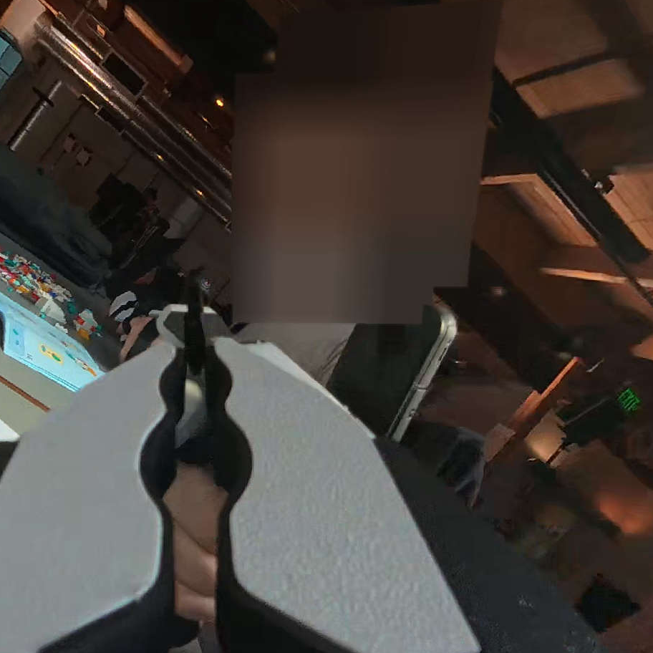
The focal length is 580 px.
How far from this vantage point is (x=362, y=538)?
0.255ft

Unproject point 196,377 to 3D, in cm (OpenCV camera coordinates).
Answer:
(-3.5, 1.4, 14.4)

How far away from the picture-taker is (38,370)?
546 millimetres

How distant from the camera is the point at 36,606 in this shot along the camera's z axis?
59 mm

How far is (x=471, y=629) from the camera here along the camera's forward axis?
0.223 ft

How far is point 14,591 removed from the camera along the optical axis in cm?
6.0

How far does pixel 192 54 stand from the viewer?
4.659 meters

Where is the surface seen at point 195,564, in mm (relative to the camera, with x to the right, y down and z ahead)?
(-55, 99, 221)

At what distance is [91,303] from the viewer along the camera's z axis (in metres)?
1.237

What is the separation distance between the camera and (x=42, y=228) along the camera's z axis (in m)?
1.235

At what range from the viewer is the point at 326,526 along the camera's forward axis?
78 millimetres
